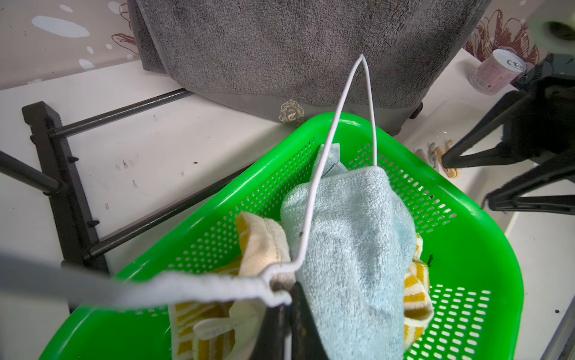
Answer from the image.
[request] Camera-to-pixel x=382, y=349 range, in centimeters? Round it. Digits only.
[reply] 13
[request] How far is pixel x=278, y=187 from where the picture was taken, in centimeters? Round it. Digits only.
[reply] 25
[request] How far off is pixel x=489, y=160 from pixel x=453, y=37, in centimeters? Round it. Digits only.
[reply] 14
[request] So how far away from us is pixel x=368, y=27 in this picture, in centimeters? Round it. Digits only.
[reply] 23
[request] Tell me by how much pixel x=235, y=103 is farther from the camera than pixel x=431, y=188. Report lengths in centimeters. Round it. Digits only.
[reply] 10
[request] Estimate the distance between the camera and pixel x=489, y=160. Report lengths in centimeters. Round it. Digits only.
[reply] 20
[request] Give the depth of pixel x=453, y=37 relative to the camera. Report lengths in centimeters. Round it. Digits only.
[reply] 23
